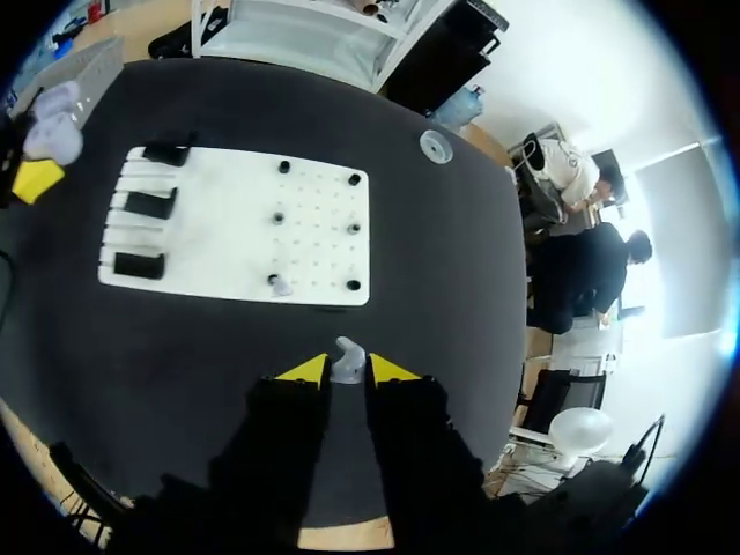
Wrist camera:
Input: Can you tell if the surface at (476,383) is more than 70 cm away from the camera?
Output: no
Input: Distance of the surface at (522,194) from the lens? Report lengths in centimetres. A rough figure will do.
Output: 141 cm
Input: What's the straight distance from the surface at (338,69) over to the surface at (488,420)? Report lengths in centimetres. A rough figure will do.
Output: 165 cm
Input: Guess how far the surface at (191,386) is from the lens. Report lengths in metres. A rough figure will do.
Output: 0.18 m
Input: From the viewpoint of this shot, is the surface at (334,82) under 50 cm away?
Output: yes
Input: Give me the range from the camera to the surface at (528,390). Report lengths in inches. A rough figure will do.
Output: 66 in
